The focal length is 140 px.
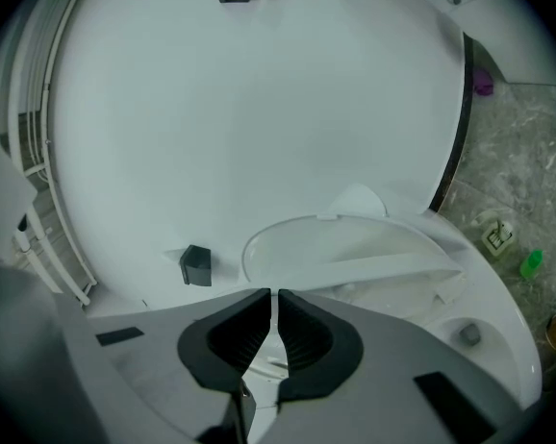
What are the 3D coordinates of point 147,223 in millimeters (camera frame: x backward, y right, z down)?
(-557, -623, 11)

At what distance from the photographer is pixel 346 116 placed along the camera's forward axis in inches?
14.19

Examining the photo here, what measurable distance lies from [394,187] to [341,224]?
0.444 meters

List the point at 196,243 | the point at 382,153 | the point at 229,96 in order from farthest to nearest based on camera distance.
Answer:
1. the point at 196,243
2. the point at 382,153
3. the point at 229,96

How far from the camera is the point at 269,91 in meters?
0.334

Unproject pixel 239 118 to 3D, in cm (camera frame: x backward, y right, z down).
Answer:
(-37.2, -11.5, -31.0)

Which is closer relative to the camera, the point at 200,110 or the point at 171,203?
the point at 200,110

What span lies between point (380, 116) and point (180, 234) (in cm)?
89.1

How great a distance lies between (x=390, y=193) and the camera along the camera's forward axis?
472 millimetres

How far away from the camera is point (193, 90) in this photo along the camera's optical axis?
0.320 m

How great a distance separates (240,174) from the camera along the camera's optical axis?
456mm

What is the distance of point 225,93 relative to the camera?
13.11 inches

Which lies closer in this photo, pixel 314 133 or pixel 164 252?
pixel 314 133

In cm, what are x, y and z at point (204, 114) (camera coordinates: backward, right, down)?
(-36.1, -22.8, -33.4)

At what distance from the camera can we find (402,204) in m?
0.484

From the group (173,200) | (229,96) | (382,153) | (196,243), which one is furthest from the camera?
(196,243)

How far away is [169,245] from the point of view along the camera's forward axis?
2.013 feet

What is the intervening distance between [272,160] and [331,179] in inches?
7.95

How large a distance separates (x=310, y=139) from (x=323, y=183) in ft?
0.478

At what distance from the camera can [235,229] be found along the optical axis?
55.9 cm

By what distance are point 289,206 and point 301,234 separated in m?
0.277

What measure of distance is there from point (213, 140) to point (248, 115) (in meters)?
0.137
